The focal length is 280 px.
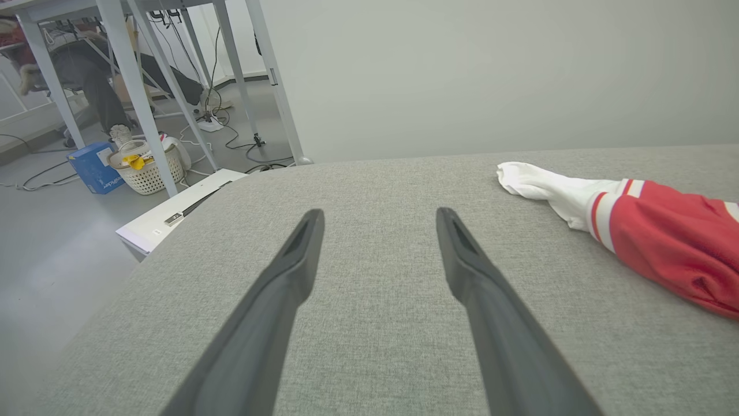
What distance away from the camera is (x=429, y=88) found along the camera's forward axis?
50.3 cm

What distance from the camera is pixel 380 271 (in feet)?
0.710

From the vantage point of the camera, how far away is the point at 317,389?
0.517ft

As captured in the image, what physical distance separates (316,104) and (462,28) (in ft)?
0.963

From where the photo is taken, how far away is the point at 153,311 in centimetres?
22.4

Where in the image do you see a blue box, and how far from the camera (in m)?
(95, 167), 1.173 m

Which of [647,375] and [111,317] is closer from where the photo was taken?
[647,375]

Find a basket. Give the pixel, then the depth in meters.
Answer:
(144, 170), 1.091 meters

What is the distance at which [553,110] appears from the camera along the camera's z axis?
49.4cm

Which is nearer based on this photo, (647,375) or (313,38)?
(647,375)

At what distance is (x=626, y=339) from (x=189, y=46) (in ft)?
9.282

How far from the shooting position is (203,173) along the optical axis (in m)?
1.247

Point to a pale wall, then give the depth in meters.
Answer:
(490, 69), 0.468 meters

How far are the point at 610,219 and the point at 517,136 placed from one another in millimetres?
379

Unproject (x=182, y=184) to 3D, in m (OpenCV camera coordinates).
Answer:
(-0.772, -0.058, 1.158)

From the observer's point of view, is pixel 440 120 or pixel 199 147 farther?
pixel 199 147

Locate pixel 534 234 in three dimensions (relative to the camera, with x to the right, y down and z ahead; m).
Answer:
(0.132, 0.029, 0.222)

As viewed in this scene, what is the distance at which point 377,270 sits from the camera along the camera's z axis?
21.8 cm

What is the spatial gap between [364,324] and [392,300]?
0.025m

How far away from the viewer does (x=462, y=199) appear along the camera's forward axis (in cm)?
27.4
